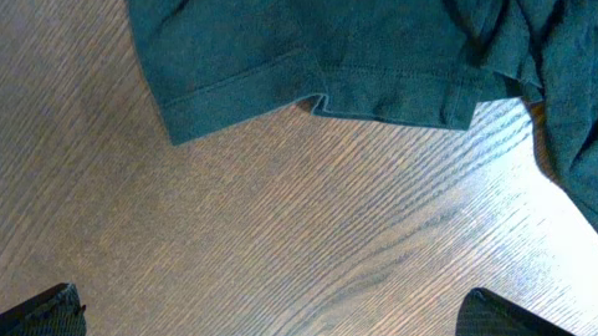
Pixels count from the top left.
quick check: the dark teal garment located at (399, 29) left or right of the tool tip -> Pretty sure it's right.
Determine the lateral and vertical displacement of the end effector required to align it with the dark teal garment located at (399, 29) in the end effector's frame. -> It's 0.063 m right and 0.047 m up.
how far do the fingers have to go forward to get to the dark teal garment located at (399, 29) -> The dark teal garment located at (399, 29): 0.134 m.
